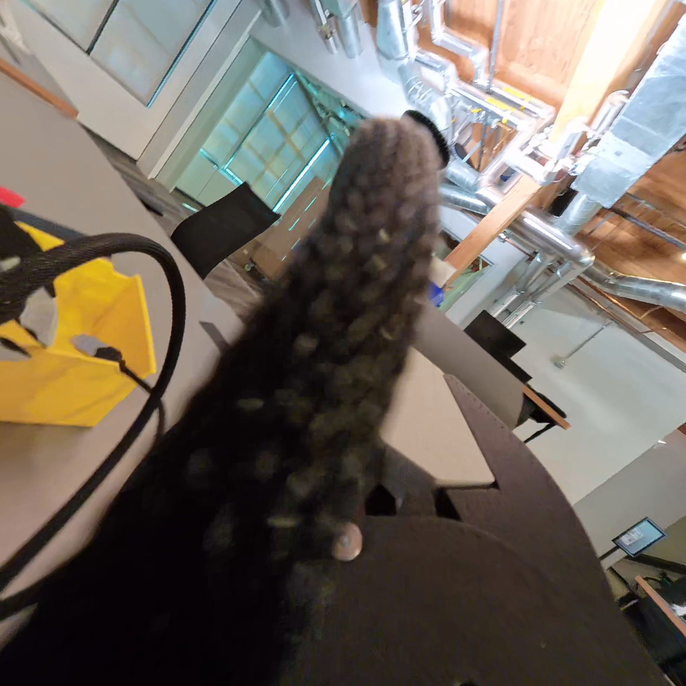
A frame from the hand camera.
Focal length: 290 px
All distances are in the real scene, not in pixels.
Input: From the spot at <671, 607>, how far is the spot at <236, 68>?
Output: That's roughly 690.3 centimetres.
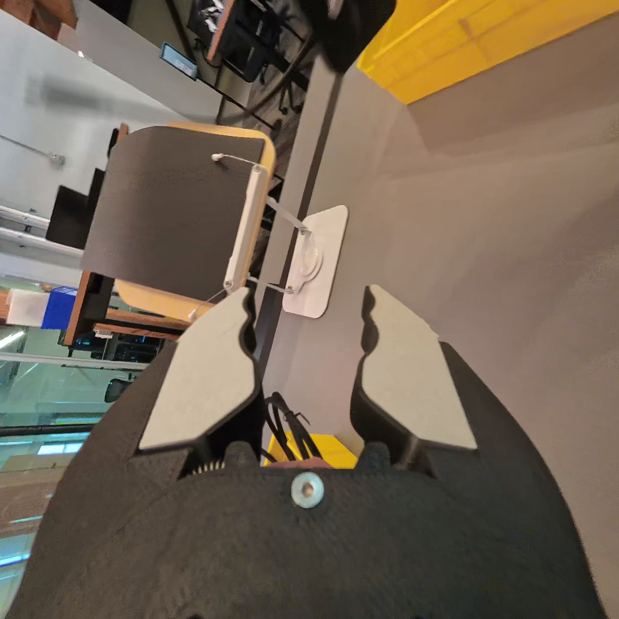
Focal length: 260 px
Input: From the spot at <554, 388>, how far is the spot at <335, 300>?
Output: That's roughly 30.8 centimetres.
